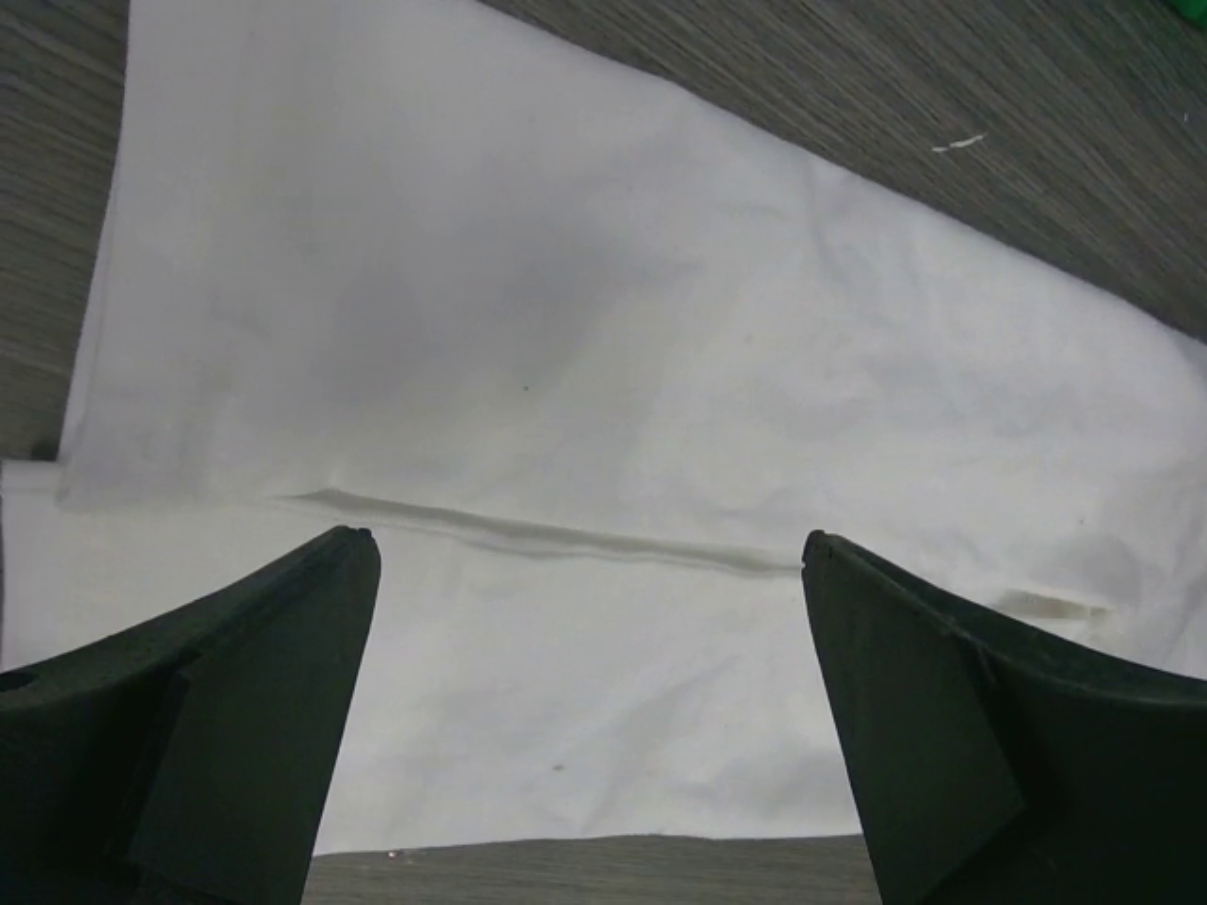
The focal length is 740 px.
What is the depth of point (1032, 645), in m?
0.09
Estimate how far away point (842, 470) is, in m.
0.27
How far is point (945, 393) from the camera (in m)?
0.27
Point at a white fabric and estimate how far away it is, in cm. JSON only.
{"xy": [438, 268], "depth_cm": 19.4}
